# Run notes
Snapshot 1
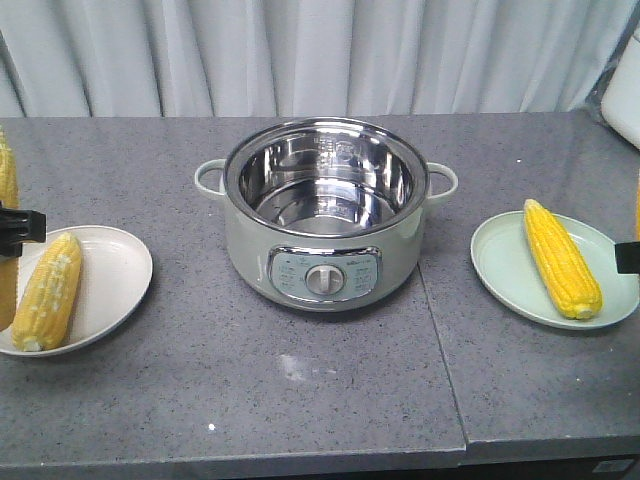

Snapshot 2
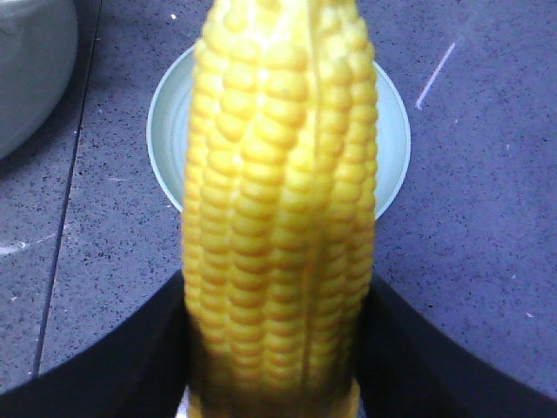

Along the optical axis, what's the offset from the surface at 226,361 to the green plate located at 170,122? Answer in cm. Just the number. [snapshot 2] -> 23.5
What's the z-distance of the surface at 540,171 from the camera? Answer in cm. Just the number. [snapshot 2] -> 35.8
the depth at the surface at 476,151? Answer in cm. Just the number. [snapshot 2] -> 36.0
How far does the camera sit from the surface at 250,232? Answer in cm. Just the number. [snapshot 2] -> 8.4
